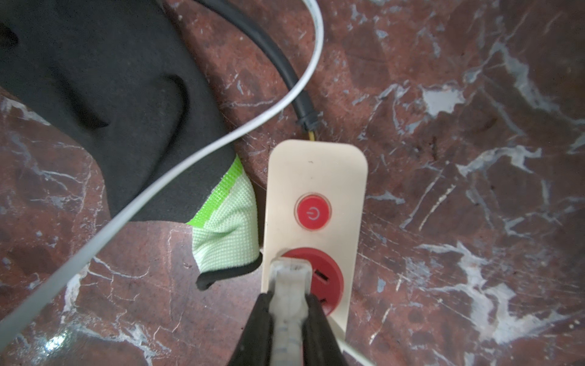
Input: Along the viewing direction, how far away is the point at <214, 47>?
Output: 11.7 cm, roughly.
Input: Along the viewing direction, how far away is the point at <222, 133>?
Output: 11.2 cm, roughly.
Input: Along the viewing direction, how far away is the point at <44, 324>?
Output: 15.9 cm, roughly.
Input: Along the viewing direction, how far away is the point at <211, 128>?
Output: 11.0 cm, roughly.
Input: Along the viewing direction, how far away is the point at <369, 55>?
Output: 11.1 cm, roughly.
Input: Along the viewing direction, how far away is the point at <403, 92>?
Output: 11.3 cm, roughly.
